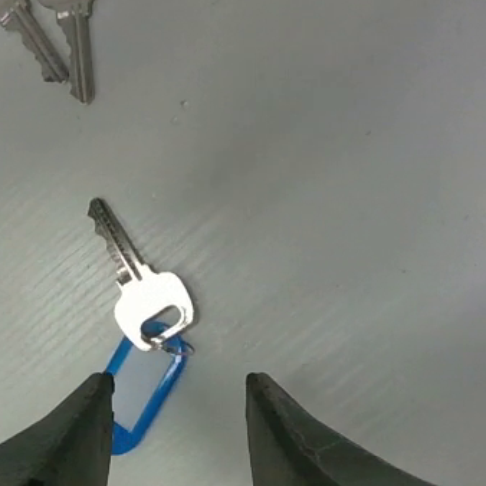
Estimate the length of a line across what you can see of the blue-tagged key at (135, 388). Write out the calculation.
Physical size ≈ 2.0 cm
Edges: (111, 374), (161, 404)
Size in pixels = √((161 - 111)² + (404 - 374)²) = 58 px
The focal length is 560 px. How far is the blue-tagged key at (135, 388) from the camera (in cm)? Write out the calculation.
Depth = focal length · physical size / size in pixels = 560 · 2.0 / 58 = 19.3 cm
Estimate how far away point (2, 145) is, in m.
0.19
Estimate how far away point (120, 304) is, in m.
0.18
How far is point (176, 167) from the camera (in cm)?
17.9
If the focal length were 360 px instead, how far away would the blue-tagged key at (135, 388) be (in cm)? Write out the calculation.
Depth = focal length · physical size / size in pixels = 360 · 2.0 / 58 = 12.4 cm
